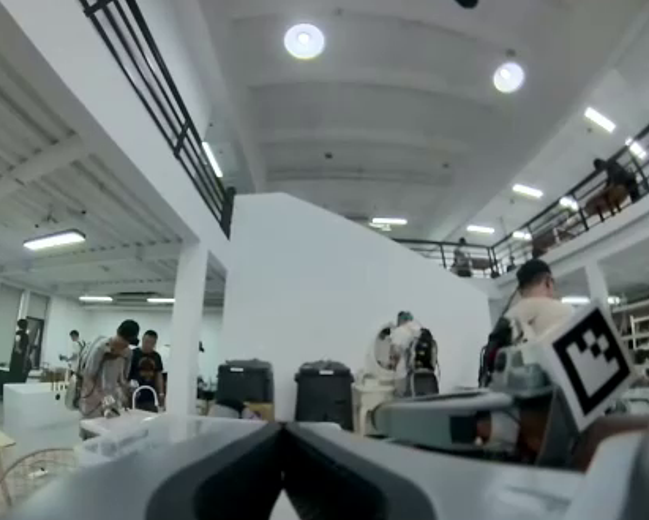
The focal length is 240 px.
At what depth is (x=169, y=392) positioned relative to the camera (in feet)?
5.654

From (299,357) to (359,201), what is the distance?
6.546 metres

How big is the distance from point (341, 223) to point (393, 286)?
1253 mm

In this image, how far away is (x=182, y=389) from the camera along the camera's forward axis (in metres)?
1.764

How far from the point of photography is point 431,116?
5439 mm

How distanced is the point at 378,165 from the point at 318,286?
5022mm

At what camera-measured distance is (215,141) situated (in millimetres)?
5501

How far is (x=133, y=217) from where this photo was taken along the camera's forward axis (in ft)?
7.259

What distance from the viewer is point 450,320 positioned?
345.4cm

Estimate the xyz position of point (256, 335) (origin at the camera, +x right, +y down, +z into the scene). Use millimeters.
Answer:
(-878, 984, 2904)

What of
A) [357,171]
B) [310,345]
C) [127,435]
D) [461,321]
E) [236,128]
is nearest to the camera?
[127,435]

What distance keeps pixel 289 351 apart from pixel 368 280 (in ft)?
4.987

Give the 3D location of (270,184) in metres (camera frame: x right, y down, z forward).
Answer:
(-1.608, -2.410, 7.343)

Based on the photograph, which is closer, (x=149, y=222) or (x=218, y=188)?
(x=149, y=222)

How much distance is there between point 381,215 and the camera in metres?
9.115

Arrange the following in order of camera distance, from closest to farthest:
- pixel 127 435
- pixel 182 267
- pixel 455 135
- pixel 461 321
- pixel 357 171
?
1. pixel 127 435
2. pixel 182 267
3. pixel 461 321
4. pixel 455 135
5. pixel 357 171

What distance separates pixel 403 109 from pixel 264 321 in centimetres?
559.6

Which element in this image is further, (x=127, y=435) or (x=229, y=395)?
(x=229, y=395)

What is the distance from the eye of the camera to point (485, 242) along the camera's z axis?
33.241 feet

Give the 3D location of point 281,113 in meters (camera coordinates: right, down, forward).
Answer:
(-0.860, -3.444, 5.239)

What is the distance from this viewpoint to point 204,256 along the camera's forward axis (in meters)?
2.514

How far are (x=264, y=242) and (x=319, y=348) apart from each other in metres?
1.748

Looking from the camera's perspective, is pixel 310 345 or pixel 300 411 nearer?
pixel 300 411
